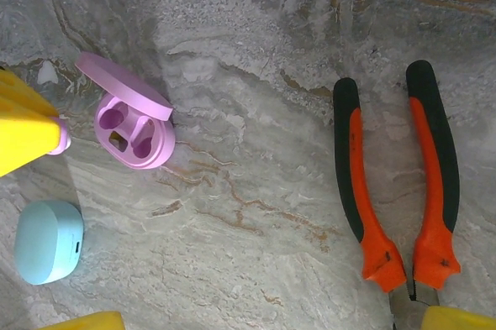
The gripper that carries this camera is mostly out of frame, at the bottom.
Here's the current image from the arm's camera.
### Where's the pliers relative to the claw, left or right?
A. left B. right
B. right

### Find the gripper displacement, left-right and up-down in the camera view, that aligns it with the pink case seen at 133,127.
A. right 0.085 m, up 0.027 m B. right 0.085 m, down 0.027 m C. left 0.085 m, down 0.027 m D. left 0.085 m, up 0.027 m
D. left 0.085 m, up 0.027 m

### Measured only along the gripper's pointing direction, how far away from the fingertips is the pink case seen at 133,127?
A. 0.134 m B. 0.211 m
A. 0.134 m

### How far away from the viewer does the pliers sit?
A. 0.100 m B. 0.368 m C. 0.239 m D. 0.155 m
D. 0.155 m

